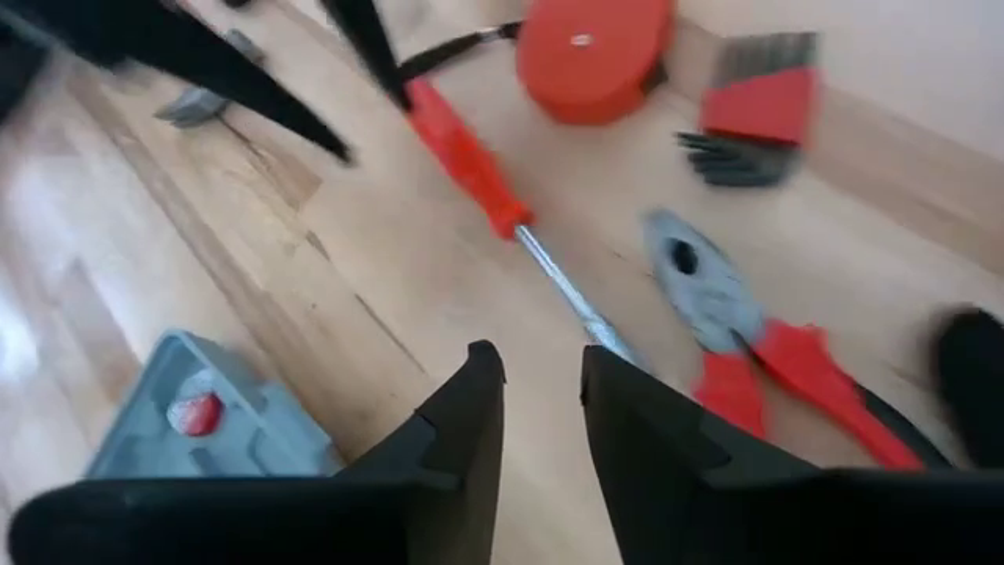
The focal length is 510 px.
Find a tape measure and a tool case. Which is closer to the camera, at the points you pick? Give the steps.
Tape measure: pixel (595, 55), depth ≈ 19.6 cm
Tool case: pixel (206, 415), depth ≈ 24.8 cm
Depths: 19.6 < 24.8
Answer: tape measure
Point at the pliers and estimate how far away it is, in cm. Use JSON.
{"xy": [753, 336], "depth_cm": 15.9}
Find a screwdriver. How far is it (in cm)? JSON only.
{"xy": [472, 157], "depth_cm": 20.7}
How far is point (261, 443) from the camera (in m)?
0.238
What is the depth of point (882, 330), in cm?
16.0
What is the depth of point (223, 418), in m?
0.250
